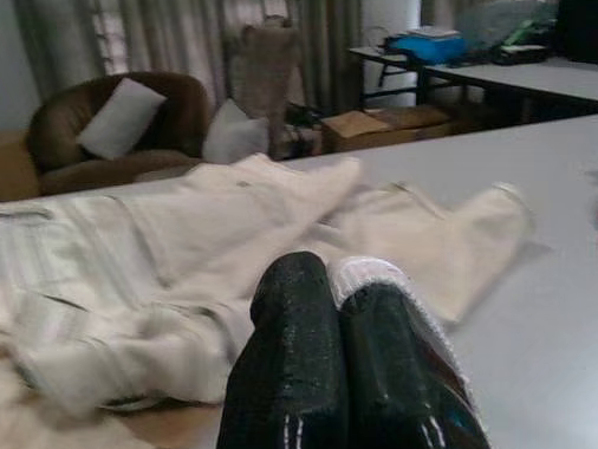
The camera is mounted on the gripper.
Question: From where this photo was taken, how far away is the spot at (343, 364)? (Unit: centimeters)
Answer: 6.6 cm.

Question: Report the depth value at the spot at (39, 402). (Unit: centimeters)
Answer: 24.4 cm.

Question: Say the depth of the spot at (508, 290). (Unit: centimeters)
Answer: 41.8 cm.

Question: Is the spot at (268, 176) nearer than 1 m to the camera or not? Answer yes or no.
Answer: Yes.

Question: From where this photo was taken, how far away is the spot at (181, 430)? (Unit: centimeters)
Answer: 28.8 cm.

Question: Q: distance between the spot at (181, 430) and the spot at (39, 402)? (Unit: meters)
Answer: 0.084 m.

